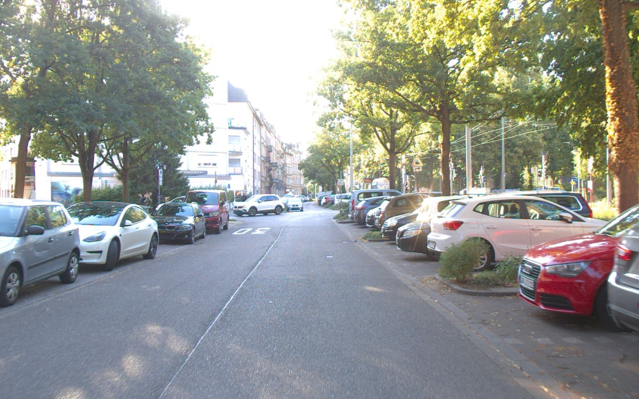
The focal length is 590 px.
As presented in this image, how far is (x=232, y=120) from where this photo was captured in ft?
258

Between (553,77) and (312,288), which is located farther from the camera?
(553,77)

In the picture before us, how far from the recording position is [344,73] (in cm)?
1956

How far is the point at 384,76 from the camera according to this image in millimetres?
22075

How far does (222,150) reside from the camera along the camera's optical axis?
74.2m

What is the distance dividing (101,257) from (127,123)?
10.1 meters

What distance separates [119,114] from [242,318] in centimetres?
1644

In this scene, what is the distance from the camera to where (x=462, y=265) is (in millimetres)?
9458

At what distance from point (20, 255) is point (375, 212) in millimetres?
19419

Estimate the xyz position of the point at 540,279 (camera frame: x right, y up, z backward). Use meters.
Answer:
(2.62, -0.90, -6.99)

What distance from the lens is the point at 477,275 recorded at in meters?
10.5

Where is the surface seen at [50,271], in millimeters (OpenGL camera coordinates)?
(-4487, -1148, -9814)

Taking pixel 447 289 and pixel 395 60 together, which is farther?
pixel 395 60

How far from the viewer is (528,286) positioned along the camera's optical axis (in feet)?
24.3

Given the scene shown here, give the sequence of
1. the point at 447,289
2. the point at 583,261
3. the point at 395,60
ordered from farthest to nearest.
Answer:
the point at 395,60 > the point at 447,289 > the point at 583,261

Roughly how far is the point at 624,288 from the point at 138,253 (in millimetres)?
11945

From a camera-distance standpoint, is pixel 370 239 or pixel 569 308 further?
pixel 370 239

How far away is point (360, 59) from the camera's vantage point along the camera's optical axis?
19501 millimetres

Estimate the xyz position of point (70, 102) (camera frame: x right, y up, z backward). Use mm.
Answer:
(-8357, 3103, -19655)

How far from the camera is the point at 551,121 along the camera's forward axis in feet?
62.4

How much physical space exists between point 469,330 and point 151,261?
1061cm

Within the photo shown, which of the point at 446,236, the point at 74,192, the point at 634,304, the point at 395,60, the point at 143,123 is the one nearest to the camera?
the point at 634,304

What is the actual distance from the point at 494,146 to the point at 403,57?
48.9 meters
